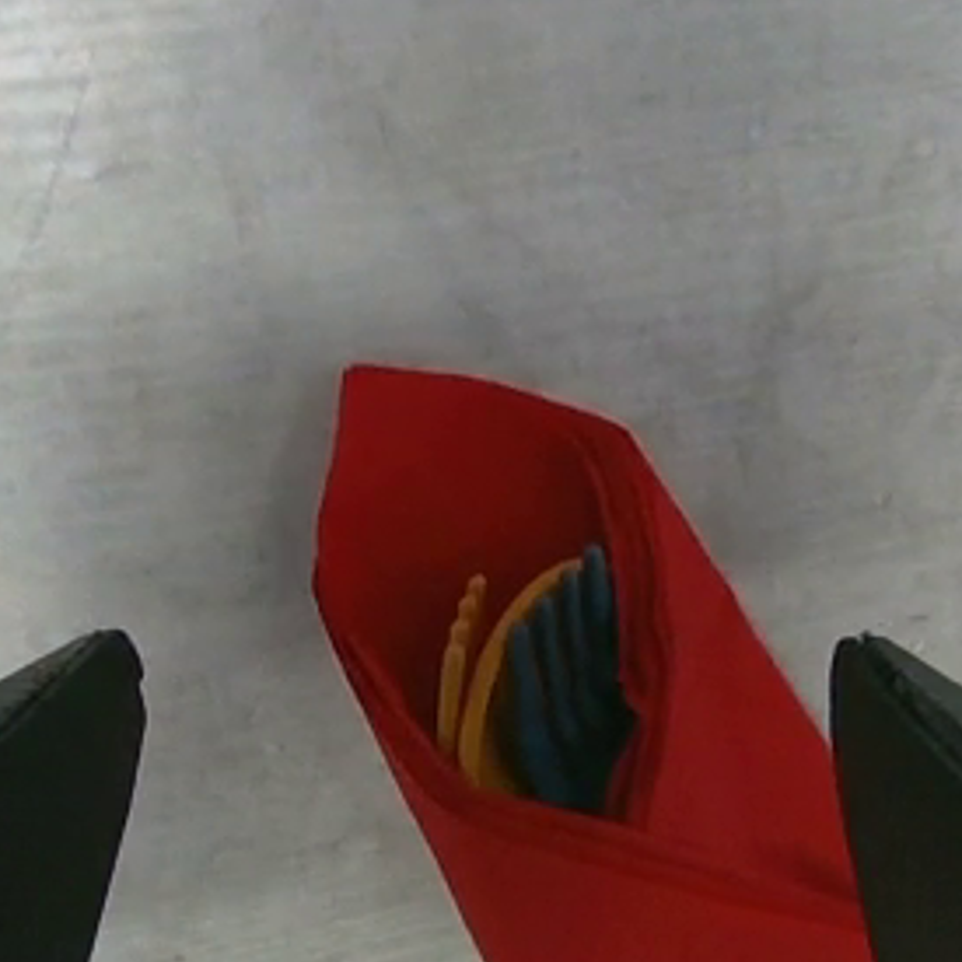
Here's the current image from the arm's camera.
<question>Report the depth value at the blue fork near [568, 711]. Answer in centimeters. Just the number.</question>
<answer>18</answer>
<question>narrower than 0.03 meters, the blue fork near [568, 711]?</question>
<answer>Yep.</answer>
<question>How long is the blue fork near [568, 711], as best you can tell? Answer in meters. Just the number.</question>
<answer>0.03</answer>
